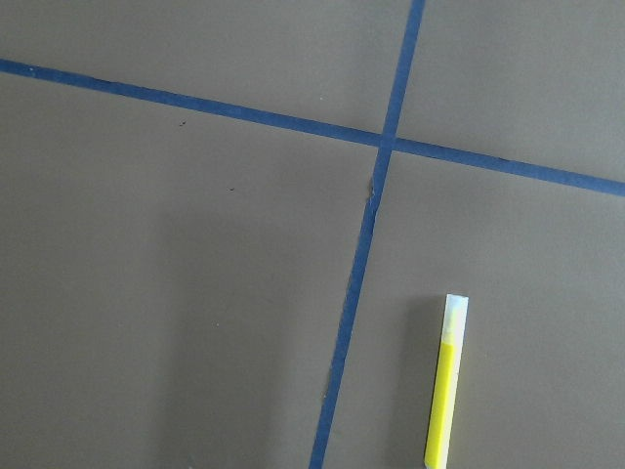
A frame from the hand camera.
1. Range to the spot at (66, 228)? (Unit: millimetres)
360 mm
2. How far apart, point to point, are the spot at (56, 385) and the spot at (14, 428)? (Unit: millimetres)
50 mm
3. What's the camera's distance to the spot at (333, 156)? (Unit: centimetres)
35.0 cm
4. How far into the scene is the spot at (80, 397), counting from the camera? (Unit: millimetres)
357 mm
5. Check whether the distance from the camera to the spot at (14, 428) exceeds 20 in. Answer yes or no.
no
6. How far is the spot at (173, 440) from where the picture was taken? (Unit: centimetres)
35.3 cm
